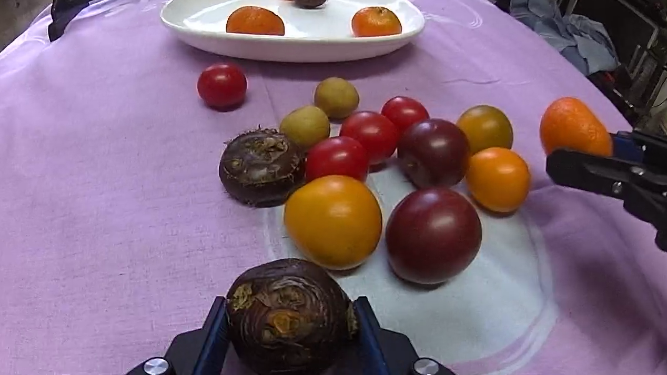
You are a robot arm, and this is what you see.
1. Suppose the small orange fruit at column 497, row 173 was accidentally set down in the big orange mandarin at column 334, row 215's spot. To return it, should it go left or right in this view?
right
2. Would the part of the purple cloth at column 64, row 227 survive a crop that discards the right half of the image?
yes
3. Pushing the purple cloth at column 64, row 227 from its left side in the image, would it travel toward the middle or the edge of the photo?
the middle
